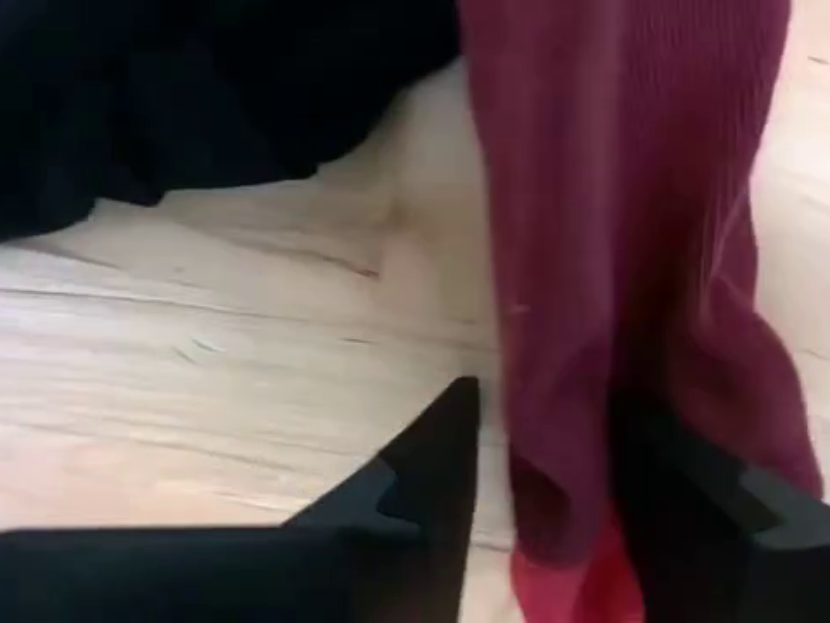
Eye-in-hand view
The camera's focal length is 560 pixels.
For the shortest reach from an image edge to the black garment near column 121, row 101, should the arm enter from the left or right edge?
left
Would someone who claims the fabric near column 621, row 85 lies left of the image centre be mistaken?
yes
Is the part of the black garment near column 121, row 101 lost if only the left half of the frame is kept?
no
